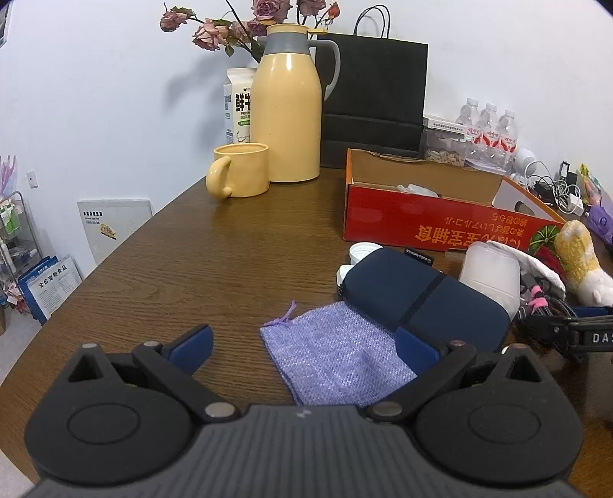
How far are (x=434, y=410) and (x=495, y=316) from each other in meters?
0.165

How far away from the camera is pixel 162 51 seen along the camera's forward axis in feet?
2.027

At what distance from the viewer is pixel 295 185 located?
0.521m

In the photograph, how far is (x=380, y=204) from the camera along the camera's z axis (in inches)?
12.10

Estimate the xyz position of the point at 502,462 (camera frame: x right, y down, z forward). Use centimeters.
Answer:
(3.8, 4.0, 3.4)

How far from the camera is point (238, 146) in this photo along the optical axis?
49.3 centimetres

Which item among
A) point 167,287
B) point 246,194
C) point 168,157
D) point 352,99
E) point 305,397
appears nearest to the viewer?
point 305,397

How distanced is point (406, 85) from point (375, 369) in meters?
0.599

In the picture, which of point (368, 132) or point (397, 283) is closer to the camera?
point (397, 283)

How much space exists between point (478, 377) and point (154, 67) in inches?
39.02

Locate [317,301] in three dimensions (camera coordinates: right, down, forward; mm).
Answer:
(10, 40, 252)

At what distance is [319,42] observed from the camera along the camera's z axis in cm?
43.1

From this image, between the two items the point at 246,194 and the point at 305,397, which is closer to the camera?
the point at 305,397

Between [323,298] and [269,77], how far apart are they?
0.407 metres

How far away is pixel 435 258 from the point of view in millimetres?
316

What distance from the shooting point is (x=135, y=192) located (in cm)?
87.9

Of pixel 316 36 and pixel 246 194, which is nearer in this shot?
pixel 246 194

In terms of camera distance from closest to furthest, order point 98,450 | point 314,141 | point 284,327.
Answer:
1. point 98,450
2. point 284,327
3. point 314,141

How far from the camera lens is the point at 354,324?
22.1 centimetres

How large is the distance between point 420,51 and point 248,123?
0.418 meters

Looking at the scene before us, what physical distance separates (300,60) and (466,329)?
498 mm

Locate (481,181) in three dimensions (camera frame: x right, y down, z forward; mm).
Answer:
(349, -147, 477)

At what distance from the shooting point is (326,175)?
581 mm
